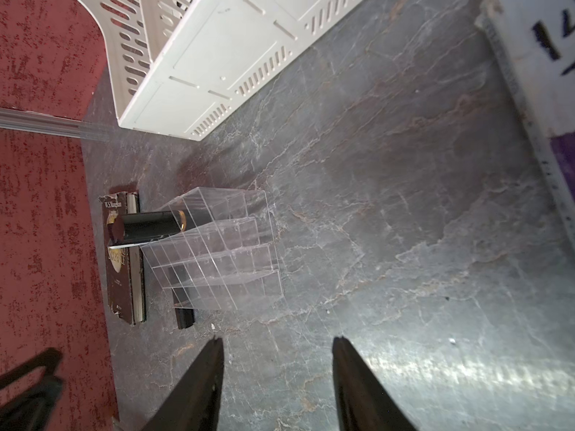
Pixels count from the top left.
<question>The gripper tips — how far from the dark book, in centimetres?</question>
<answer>43.1 centimeters.</answer>
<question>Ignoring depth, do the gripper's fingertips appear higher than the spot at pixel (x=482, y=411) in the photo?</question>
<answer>Yes.</answer>
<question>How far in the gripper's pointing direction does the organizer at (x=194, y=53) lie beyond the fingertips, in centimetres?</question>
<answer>13.9 centimeters.</answer>
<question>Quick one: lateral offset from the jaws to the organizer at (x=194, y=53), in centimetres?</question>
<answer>Left 5.8 centimeters.</answer>
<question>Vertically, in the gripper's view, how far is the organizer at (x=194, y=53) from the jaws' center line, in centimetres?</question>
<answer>Up 10.5 centimeters.</answer>
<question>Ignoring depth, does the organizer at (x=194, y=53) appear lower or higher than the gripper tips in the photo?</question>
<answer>Higher.</answer>
